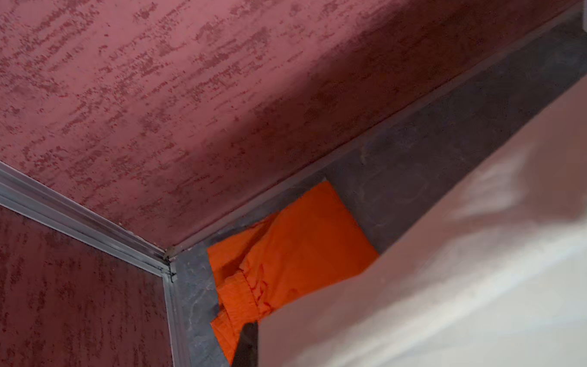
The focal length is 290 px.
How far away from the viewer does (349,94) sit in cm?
51.7

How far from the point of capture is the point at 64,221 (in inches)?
16.21

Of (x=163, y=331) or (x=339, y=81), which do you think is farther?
(x=163, y=331)

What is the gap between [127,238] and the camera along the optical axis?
52.3 centimetres

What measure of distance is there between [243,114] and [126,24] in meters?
0.196

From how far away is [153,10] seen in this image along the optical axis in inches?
11.68

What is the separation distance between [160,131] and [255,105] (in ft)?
0.486

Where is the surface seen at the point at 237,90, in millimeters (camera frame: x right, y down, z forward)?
(-84, -127, 415)

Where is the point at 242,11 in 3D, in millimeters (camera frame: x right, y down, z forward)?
(-63, -194, 339)

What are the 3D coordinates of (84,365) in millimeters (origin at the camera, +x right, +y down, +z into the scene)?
(-277, 225, 363)

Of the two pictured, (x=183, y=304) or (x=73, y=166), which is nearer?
(x=73, y=166)

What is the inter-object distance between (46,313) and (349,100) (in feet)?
1.773

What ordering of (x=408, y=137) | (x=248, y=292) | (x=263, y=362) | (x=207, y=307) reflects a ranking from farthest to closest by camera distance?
(x=408, y=137) → (x=207, y=307) → (x=248, y=292) → (x=263, y=362)

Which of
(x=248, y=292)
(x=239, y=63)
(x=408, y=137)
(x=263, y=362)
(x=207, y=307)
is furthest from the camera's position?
(x=408, y=137)

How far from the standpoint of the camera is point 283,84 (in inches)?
17.40

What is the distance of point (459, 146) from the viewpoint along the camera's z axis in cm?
52.6

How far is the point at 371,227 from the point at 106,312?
1.454ft

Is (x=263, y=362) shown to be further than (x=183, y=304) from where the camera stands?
No

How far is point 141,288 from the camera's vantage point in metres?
0.541

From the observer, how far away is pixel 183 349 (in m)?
0.514

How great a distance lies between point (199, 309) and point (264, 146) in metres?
0.298

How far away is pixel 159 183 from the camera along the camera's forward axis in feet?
1.564

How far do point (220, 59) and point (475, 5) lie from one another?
1.386ft
